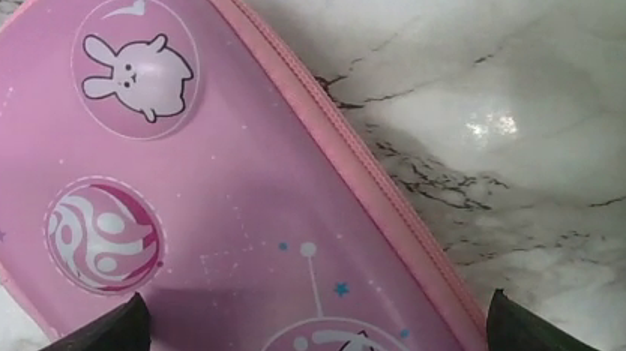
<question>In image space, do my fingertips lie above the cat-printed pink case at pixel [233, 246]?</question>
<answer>No.</answer>
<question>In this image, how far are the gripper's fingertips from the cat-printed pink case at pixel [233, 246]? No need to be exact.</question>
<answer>0.03 m.</answer>
